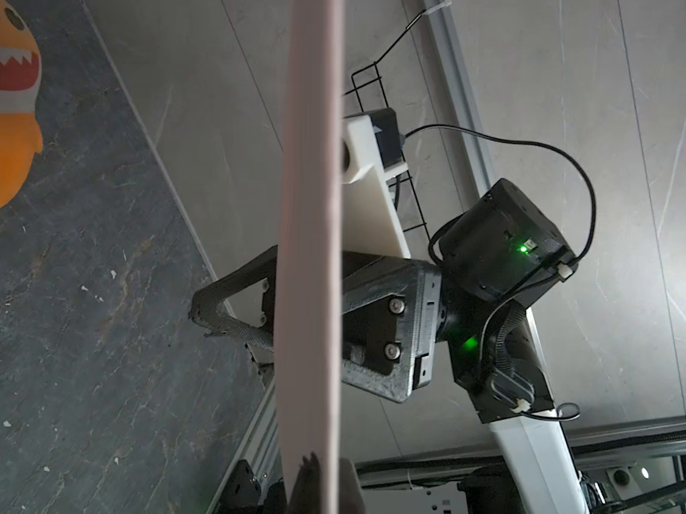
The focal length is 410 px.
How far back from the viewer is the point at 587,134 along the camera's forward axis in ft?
1.988

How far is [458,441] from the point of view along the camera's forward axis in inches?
33.15

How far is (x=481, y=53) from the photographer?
593 millimetres

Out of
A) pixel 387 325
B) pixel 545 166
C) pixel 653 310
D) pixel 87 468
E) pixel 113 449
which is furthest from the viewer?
pixel 653 310

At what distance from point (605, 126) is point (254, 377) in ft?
2.228

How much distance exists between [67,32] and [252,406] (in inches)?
24.06

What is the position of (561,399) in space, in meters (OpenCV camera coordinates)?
(0.393, 0.242, 0.759)

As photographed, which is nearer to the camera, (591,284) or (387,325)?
(387,325)

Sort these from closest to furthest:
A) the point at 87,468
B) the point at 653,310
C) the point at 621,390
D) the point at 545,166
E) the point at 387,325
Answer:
the point at 387,325 → the point at 87,468 → the point at 545,166 → the point at 653,310 → the point at 621,390

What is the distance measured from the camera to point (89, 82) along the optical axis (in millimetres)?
567

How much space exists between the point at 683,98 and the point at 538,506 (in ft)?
1.765

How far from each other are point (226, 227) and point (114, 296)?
0.945ft

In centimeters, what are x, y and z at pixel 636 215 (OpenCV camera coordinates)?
(43.7, -5.9, 63.2)

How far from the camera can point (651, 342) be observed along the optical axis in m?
0.693

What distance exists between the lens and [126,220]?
0.559 m

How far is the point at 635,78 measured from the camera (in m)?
0.573

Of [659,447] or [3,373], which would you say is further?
[659,447]

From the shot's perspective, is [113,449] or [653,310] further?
[653,310]

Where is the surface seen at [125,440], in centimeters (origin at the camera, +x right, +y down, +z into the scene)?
(-25.5, 20.0, 46.4)

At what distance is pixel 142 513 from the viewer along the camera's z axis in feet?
1.511

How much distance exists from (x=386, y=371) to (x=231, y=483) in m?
0.506

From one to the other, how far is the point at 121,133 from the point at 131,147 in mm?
23

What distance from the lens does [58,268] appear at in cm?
44.5
